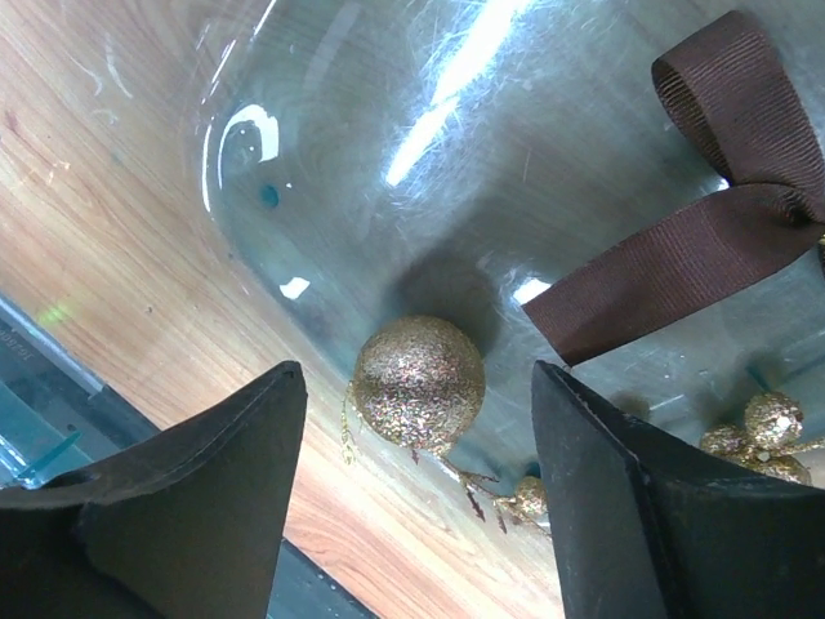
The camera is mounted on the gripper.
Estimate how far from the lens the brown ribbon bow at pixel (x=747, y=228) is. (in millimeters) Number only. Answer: 105
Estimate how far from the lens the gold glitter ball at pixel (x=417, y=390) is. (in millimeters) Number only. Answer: 149
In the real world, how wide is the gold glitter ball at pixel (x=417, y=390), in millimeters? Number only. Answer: 37
